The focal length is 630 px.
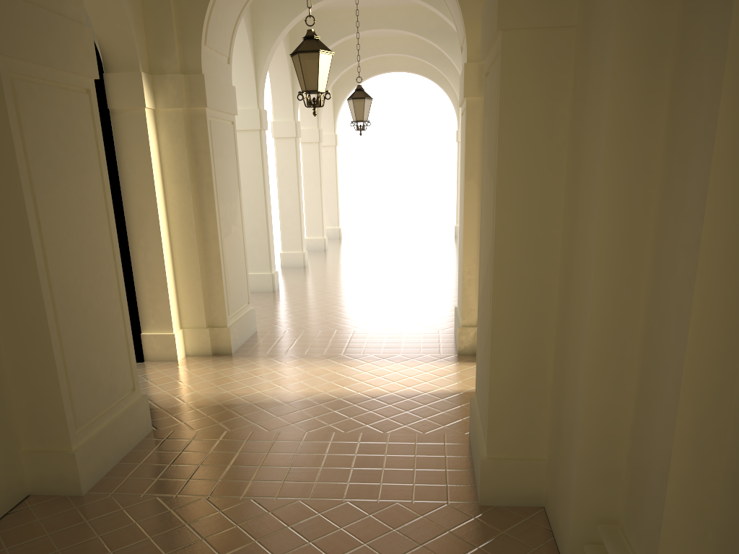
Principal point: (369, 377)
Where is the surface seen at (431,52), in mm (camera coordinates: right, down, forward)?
(1943, -10253, 19899)

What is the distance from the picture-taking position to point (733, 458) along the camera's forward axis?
10.1 ft

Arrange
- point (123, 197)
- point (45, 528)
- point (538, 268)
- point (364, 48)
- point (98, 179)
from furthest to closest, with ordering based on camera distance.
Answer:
1. point (364, 48)
2. point (123, 197)
3. point (98, 179)
4. point (45, 528)
5. point (538, 268)

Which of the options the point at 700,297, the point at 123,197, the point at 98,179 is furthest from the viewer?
the point at 123,197

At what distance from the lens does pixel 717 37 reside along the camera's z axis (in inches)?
107

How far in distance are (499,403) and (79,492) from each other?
3772 millimetres

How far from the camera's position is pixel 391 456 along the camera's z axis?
625cm

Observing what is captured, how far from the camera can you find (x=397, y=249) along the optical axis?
21772mm

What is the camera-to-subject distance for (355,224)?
105ft

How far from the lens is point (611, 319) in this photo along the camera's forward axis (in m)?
3.78

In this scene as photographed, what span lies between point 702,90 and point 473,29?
6.24m

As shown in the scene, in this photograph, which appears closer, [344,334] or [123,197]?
[123,197]

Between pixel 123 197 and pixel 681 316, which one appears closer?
pixel 681 316

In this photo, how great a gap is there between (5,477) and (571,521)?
459cm

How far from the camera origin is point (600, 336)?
3.82 m

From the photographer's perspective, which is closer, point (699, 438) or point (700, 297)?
point (700, 297)

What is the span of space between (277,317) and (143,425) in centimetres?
578

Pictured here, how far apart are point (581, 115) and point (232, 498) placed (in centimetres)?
403

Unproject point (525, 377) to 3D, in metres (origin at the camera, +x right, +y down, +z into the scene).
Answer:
(1.23, 0.00, 4.98)

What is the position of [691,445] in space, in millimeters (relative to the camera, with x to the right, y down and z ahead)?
(1625, 342, 3194)

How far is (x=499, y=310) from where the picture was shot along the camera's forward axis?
4.83m

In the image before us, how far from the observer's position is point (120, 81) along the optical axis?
839 cm

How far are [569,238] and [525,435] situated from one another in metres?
1.64
